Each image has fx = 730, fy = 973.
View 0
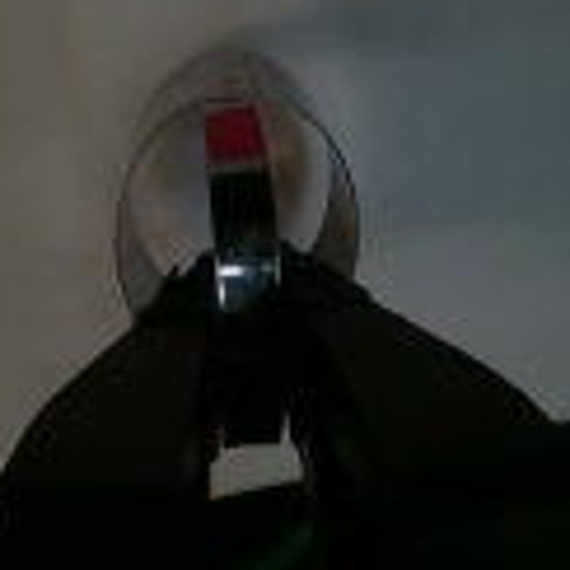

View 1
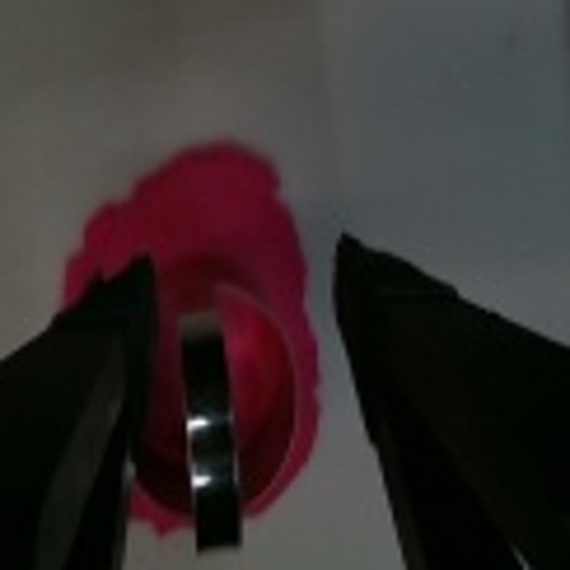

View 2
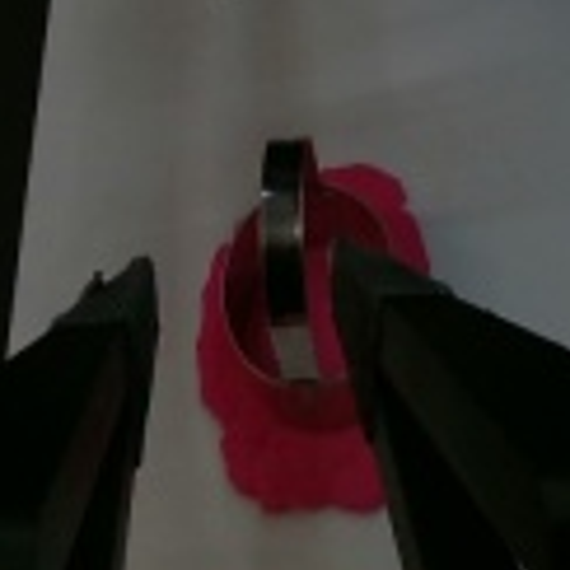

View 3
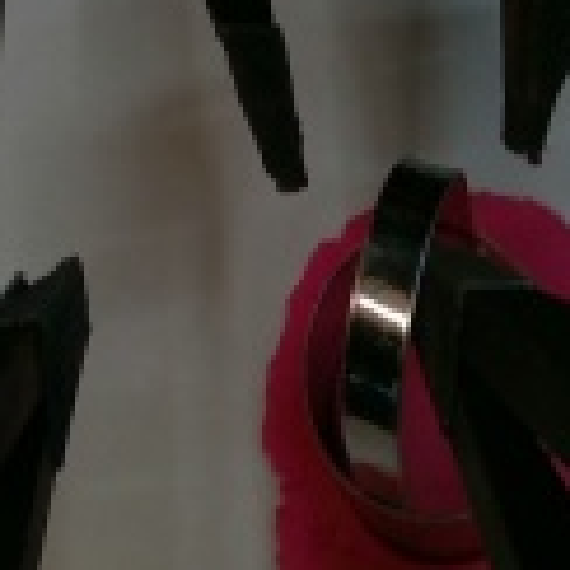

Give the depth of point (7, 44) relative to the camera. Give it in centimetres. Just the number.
24.9
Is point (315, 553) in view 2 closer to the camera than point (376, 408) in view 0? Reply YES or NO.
NO
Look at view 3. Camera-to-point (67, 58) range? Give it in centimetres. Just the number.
24.3
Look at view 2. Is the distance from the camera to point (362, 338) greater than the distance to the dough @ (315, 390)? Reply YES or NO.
NO
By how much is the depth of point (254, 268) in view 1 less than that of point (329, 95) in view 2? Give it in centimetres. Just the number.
4.6
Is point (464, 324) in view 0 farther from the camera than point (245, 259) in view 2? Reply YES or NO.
NO
